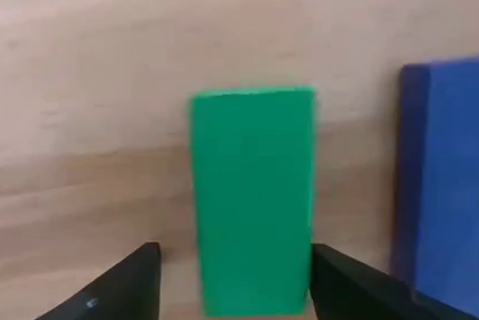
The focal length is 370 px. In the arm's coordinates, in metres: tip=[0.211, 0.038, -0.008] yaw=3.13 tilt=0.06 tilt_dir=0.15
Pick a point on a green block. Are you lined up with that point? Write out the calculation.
Green block: at (252, 200)
Going straight down, the gripper lands at: (245, 257)
Gap right in the image ≈ 0.000 m
Gap up in the image ≈ 0.023 m
Image right, in the arm's axes = (cos(yaw), sin(yaw)) = (cos(3.13), sin(3.13)) = (-1.000, 0.012)
Image up, in the arm's axes = (-sin(yaw), cos(yaw)) = (-0.012, -1.000)
Move = gap right · image right + gap up · image up = 0.000 · (-1.000, 0.012) + 0.023 · (-0.012, -1.000) = (0.000, -0.023) m
New position = tip + move = (0.211, 0.038) + (0.000, -0.023) = (0.211, 0.015) m
Distance to move = √(0.000² + (-0.023)²) = 0.023 m
Lined up (within 0.02 m)? 0.023 ≥ 0.02, so no
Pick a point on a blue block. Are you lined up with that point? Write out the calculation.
Blue block: at (460, 185)
Going straight down, the gripper lands at: (245, 257)
Gap right in the image ≈ 0.052 m
Gap up in the image ≈ 0.026 m
Image right, in the arm's axes = (cos(yaw), sin(yaw)) = (cos(3.13), sin(3.13)) = (-1.000, 0.012)
Image up, in the arm's axes = (-sin(yaw), cos(yaw)) = (-0.012, -1.000)
Move = gap right · image right + gap up · image up = 0.052 · (-1.000, 0.012) + 0.026 · (-0.012, -1.000) = (-0.052, -0.025) m
New position = tip + move = (0.211, 0.038) + (-0.052, -0.025) = (0.159, 0.013) m
Distance to move = √((-0.052)² + (-0.025)²) = 0.058 m
Lined up (within 0.02 m)? 0.058 ≥ 0.02, so no
